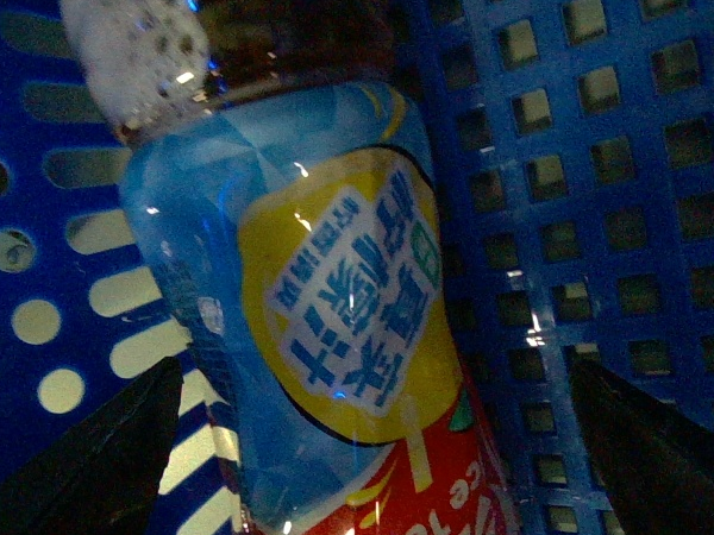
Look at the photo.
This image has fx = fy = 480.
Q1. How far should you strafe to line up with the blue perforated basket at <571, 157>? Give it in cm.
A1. right by 4.7

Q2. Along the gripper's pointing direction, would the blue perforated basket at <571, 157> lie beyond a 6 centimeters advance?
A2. no

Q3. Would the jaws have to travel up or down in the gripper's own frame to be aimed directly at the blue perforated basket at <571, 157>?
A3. up

